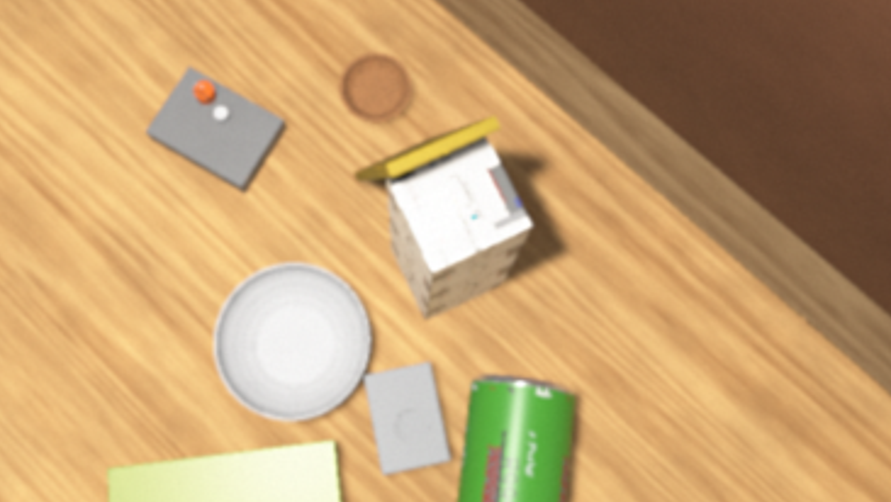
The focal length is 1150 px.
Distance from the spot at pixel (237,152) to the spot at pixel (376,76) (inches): 4
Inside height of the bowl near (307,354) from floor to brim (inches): 1
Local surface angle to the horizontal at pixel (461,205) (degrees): 0
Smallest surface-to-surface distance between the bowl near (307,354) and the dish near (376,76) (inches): 4
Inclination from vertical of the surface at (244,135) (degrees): 90
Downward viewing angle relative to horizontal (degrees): 79
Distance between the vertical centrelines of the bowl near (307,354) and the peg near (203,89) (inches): 7
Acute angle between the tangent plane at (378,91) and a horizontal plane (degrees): 0
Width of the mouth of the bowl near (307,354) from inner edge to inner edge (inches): 4
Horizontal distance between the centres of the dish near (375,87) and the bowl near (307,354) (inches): 7
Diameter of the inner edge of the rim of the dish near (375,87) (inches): 2
